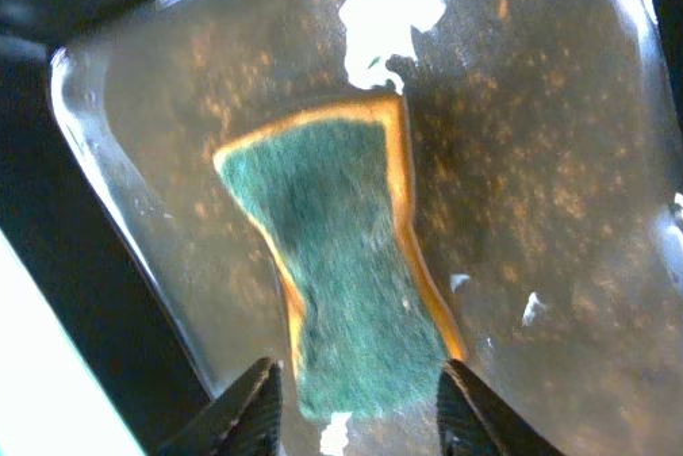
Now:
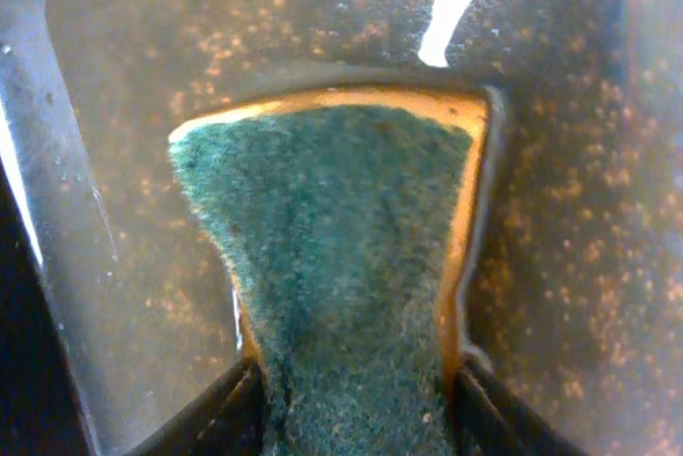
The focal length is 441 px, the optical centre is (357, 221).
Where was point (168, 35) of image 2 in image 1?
[189, 109]
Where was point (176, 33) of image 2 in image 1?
[194, 106]
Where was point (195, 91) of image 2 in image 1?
[217, 138]
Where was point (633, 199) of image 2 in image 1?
[516, 146]
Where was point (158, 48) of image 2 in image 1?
[185, 118]
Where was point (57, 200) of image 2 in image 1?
[144, 232]
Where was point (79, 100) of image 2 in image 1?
[142, 164]
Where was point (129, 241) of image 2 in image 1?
[196, 248]
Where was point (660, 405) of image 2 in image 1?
[573, 274]
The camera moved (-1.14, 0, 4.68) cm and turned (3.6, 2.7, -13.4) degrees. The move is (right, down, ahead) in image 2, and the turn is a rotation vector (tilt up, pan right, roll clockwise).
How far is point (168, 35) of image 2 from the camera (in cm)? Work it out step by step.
Same point in image 1: (189, 109)
Lens distortion: small
Corrected for the turn = (189, 109) rotated by (-3.6, -2.7, 13.4) degrees = (196, 98)
Disparity in y = 98 − 35 = 63 px
Pixels from centre = 98 − 221 = -123 px
Depth = (focal length × move down − pixels from centre × move ahead) / disparity = (441 × 0 − (-123) × 4.68) / 63 = (0 − (-575.64)) / 63 = 575.64 / 63 = 9.1 cm
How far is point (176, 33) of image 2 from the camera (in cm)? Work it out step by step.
Same point in image 1: (194, 106)
Lens distortion: small
Corrected for the turn = (194, 106) rotated by (-3.6, -2.7, 13.4) degrees = (201, 96)
Disparity in y = 96 − 33 = 63 px
Pixels from centre = 96 − 221 = -125 px
Depth = (focal length × move down − pixels from centre × move ahead) / disparity = (441 × 0 − (-125) × 4.68) / 63 = (0 − (-585)) / 63 = 585 / 63 = 9.3 cm
